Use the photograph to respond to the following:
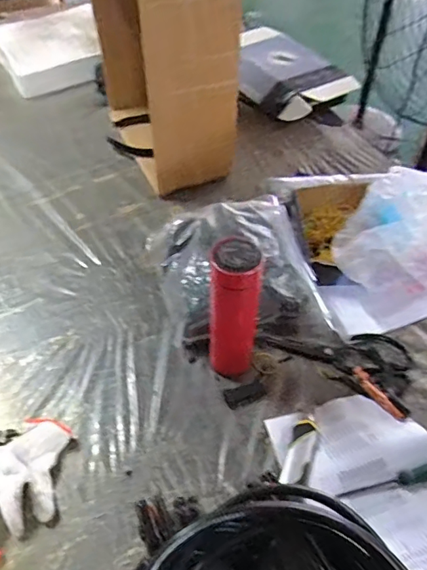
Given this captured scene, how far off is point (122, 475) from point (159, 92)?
62.6cm

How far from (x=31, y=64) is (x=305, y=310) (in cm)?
97.8

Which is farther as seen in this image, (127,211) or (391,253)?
(127,211)

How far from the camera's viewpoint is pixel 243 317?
2.198ft

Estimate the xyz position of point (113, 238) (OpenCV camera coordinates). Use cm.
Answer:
(-19.2, -8.5, 95.6)

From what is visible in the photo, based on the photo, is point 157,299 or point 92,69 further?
point 92,69

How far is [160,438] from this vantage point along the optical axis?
68.3cm

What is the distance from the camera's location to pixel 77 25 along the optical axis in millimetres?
1347

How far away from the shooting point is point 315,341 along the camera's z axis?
31.61 inches

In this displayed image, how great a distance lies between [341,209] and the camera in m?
0.976

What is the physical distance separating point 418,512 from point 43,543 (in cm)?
48.9

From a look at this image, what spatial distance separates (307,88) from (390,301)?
23.25 inches

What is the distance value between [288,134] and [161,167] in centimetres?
36.0

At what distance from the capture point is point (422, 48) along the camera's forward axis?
47.01 inches

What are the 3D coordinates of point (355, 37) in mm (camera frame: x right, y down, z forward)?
(604, -1036, 2318)

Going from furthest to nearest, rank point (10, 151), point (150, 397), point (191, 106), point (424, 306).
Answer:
point (10, 151) > point (191, 106) > point (424, 306) > point (150, 397)

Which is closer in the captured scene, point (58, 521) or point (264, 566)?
point (264, 566)

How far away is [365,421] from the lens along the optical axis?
711 millimetres

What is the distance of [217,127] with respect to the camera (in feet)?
3.150

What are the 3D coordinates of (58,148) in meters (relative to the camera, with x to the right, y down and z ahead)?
(-0.353, -0.303, 1.155)

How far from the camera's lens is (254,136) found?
1.200m

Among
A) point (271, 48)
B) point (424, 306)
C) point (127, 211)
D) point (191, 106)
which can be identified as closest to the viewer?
point (424, 306)

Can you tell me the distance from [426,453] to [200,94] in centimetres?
68.6
